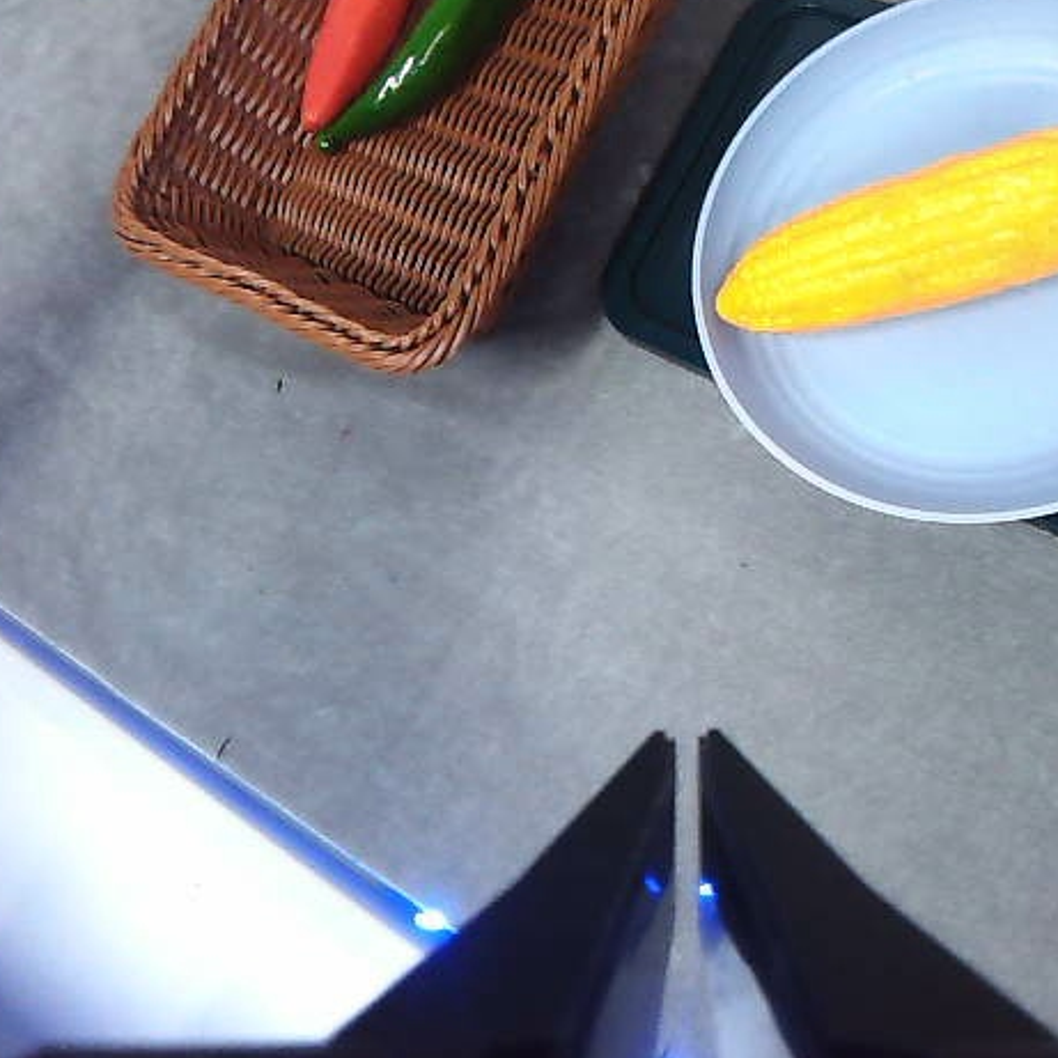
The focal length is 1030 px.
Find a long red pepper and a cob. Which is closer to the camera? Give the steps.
Long red pepper: at (359, 35), depth: about 43.8 cm
Cob: at (928, 228), depth: about 33.5 cm
Comparison: 33.5 < 43.8
Closer to the camera: cob
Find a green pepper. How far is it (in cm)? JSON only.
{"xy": [439, 47], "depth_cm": 43.2}
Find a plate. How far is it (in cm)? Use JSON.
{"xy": [1008, 405], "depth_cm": 35.6}
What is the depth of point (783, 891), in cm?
8.2
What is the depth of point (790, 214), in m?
0.39
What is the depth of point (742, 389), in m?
0.36
